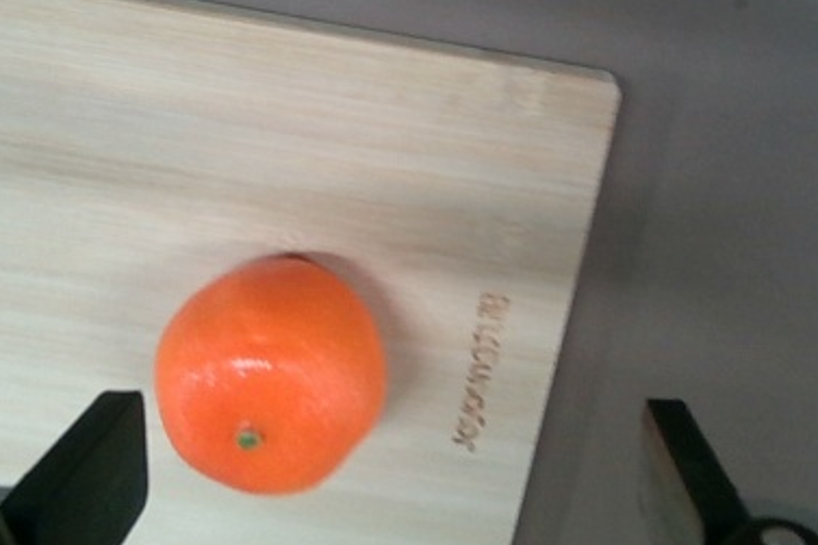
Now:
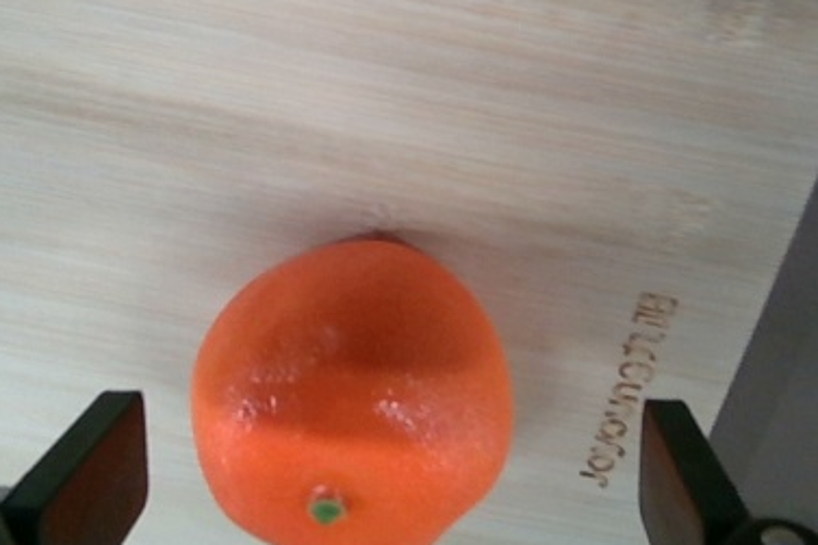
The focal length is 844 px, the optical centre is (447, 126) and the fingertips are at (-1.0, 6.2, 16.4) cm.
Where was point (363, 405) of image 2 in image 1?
[274, 365]
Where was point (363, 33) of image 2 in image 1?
[273, 113]
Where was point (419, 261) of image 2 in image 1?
[319, 272]
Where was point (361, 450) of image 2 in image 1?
[272, 397]
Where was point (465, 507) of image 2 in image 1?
[352, 442]
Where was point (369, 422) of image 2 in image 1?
[278, 377]
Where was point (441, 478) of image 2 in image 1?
[332, 418]
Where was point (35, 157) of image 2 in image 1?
[42, 207]
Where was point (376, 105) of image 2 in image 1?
[284, 162]
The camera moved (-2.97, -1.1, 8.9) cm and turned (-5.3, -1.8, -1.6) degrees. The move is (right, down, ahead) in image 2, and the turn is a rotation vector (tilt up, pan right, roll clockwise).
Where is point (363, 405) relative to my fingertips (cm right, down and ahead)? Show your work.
Same point in image 1: (274, 365)
Lens distortion: small
Corrected for the turn = (274, 365) rotated by (5.3, 1.8, 1.6) degrees = (299, 277)
Parallax in y = 277 - 405 = -128 px
Pixels from centre = 277 - 126 = 151 px
Depth = (focal length × move down - pixels from centre × move ahead) / parallax = (844 × (-1.1) - 151 × 8.9) / (-128) = (-928.4 - 1343.9) / (-128) = -2272.3 / (-128) = 17.8 cm
Right of the camera = (x - centre x) × depth / focal length = (363 - 447) × 17.8 / 844 = -1.8 cm
Down from the camera = (y - centre y) × depth / focal length = (405 - 126) × 17.8 / 844 = 5.9 cm
Offset = (right, down, depth) - fingertips = (-1.8, 5.9, 17.8) - (-1.0, 6.2, 16.4) = (-0.8, -0.3, 1.4) cm
Between the fingers? maybe
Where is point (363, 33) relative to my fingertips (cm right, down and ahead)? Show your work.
Same point in image 1: (273, 113)
Lens distortion: small
Corrected for the turn = (273, 113) rotated by (5.3, 1.8, 1.6) degrees = (301, 30)
Parallax in x = 301 - 363 = -62 px
Pixels from centre = 301 - 447 = -146 px
Depth = (focal length × move right - pixels from centre × move ahead) / parallax = (844 × (-2.97) - (-146) × 8.9) / (-62) = (-2506.68 - (-1299.4)) / (-62) = -1207.28 / (-62) = 19.5 cm
Right of the camera = (x - centre x) × depth / focal length = (363 - 447) × 19.5 / 844 = -1.9 cm
Down from the camera = (y - centre y) × depth / focal length = (33 - 126) × 19.5 / 844 = -2.1 cm
Offset = (right, down, depth) - fingertips = (-1.9, -2.1, 19.5) - (-1.0, 6.2, 16.4) = (-0.9, -8.3, 3.1) cm
Between the fingers? no
